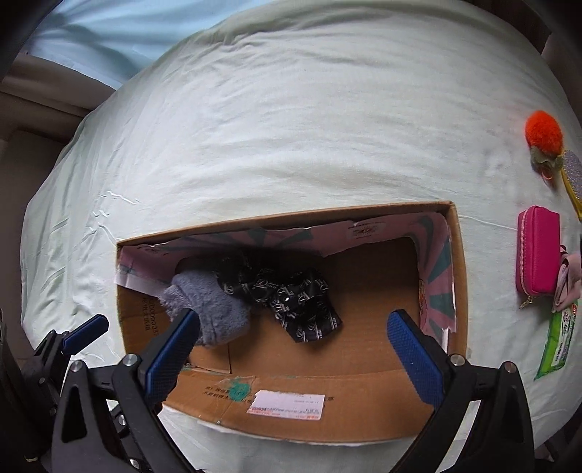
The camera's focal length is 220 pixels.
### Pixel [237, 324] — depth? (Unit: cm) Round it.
20 cm, roughly.

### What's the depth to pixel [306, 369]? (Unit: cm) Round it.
About 22 cm.

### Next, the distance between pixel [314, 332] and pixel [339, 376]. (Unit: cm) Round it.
The distance is about 6 cm.

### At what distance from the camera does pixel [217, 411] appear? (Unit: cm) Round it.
Roughly 15 cm.

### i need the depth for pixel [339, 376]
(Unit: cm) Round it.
Roughly 20 cm.

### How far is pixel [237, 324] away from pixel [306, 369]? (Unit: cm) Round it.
Best guess: 9 cm.

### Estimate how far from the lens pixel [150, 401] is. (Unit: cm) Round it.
The camera is 5 cm from pixel [150, 401].

